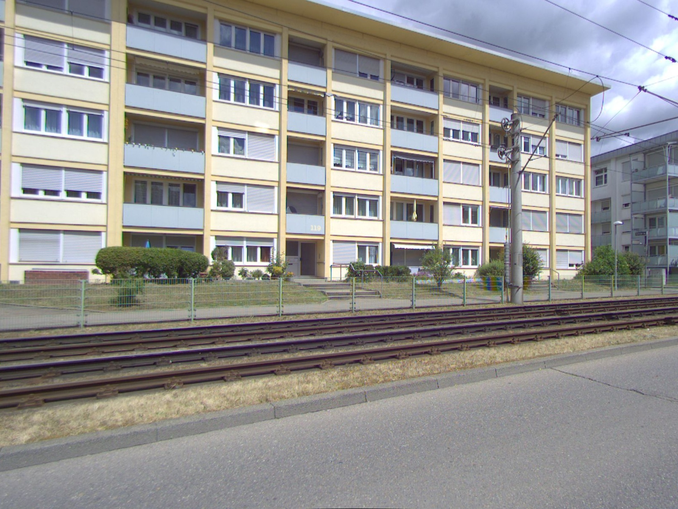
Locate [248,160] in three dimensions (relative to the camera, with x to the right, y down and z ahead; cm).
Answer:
(-461, -461, 2172)

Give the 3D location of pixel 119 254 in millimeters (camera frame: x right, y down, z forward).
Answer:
(-8791, -7, 17247)

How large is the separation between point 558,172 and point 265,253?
22.6 m

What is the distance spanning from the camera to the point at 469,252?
27634 mm

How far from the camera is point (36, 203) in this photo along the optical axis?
60.2 ft

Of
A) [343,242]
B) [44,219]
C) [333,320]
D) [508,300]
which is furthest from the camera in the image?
[343,242]

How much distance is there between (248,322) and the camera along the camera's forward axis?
10.8 metres

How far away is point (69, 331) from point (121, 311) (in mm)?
2599

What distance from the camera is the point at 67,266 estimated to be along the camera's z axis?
18673 millimetres

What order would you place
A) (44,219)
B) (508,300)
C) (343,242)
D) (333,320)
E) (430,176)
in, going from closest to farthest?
(333,320)
(508,300)
(44,219)
(343,242)
(430,176)

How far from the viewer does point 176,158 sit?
66.5 feet

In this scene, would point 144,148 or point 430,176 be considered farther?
point 430,176

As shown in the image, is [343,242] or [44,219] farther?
[343,242]

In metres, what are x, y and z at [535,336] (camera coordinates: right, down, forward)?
(4.37, 1.74, 9.06)

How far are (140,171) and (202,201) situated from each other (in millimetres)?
3271

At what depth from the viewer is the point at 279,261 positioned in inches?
813

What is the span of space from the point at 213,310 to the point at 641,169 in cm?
4450

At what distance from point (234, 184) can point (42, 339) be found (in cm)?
1370

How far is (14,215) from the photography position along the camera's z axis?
18.0m

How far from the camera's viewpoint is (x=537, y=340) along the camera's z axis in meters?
8.29

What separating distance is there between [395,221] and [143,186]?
13.5m

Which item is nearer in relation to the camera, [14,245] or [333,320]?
[333,320]

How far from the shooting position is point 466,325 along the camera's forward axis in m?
10.3
